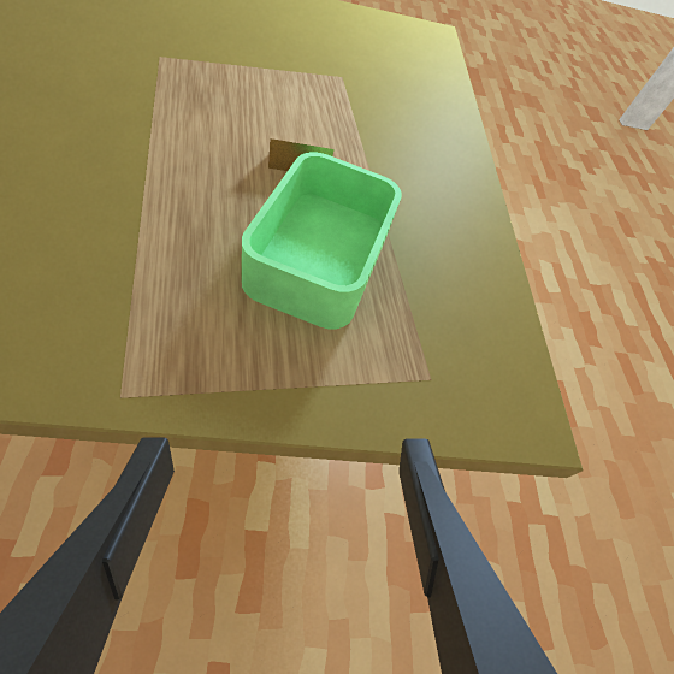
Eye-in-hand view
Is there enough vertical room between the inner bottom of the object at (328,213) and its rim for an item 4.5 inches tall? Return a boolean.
false
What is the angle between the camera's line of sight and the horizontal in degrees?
55 degrees
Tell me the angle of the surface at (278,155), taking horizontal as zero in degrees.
90 degrees
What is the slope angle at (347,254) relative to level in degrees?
0 degrees
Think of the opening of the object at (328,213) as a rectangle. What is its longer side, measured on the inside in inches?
6.8 inches
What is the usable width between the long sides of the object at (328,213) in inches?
4.4 inches
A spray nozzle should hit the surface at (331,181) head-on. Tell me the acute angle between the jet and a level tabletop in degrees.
0 degrees
